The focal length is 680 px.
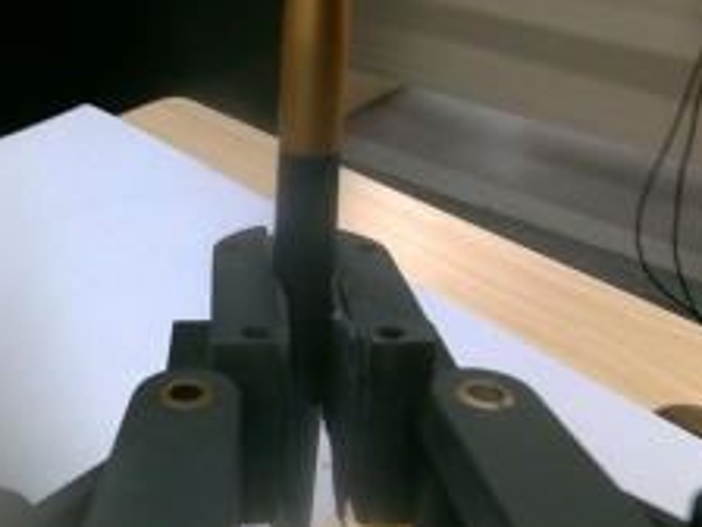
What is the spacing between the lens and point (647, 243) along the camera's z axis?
1.550 meters

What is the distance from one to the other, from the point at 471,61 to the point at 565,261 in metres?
0.485

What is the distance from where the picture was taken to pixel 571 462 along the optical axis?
0.208 feet

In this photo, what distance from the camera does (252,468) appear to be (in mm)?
80

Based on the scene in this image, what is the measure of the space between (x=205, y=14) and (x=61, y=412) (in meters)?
0.933

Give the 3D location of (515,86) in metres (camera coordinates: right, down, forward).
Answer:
(0.344, -0.382, 1.531)

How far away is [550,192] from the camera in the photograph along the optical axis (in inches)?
68.22

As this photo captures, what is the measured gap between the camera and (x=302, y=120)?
0.083 m

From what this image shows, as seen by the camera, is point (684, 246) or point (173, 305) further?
point (684, 246)

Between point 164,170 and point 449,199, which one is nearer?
point 164,170

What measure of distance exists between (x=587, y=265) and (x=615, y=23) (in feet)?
1.626

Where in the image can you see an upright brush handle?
(314, 58)

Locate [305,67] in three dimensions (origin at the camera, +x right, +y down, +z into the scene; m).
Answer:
(-0.006, -0.023, 0.081)

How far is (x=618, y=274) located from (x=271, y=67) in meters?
0.847

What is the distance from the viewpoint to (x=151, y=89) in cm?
106.8

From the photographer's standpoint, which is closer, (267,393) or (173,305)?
(267,393)

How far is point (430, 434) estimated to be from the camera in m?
0.073

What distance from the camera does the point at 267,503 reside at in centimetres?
8.1
